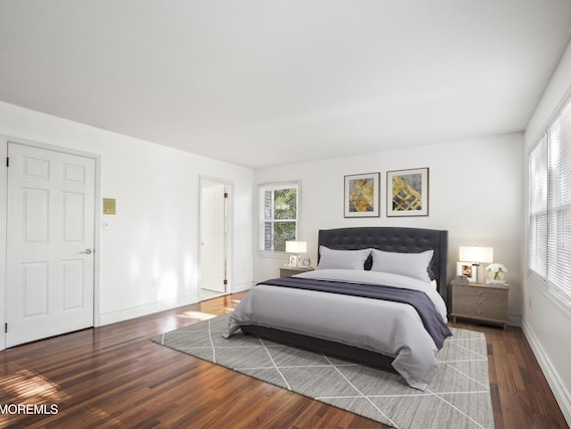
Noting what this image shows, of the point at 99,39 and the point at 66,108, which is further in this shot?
the point at 66,108

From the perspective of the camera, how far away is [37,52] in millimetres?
2313

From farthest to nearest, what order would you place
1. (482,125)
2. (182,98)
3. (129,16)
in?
(482,125) → (182,98) → (129,16)

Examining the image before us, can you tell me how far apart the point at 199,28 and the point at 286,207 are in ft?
14.8

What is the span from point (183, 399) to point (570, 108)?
340 cm

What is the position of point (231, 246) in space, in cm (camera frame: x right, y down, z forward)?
(-103, 61, 615)

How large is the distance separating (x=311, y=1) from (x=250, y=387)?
2.67 meters

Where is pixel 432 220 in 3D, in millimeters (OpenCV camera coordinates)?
(2177, 89, 4894)

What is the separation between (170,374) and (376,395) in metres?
1.69

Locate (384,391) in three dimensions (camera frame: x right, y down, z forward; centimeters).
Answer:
(75, 134, 248)

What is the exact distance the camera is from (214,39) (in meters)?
2.17

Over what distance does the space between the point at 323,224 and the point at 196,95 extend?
344 centimetres

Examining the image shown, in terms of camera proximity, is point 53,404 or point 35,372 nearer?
point 53,404

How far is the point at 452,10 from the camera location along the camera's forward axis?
6.20 feet

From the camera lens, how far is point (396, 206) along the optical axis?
518cm

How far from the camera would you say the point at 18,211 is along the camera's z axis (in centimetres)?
338

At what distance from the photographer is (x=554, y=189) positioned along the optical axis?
2.74 metres

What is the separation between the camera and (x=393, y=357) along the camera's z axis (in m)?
2.72

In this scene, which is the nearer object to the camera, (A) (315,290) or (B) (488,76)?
(B) (488,76)

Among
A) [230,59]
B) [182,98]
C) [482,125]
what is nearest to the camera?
[230,59]

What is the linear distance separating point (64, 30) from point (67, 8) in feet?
0.86

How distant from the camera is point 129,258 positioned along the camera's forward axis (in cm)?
447

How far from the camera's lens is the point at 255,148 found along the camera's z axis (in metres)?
5.07
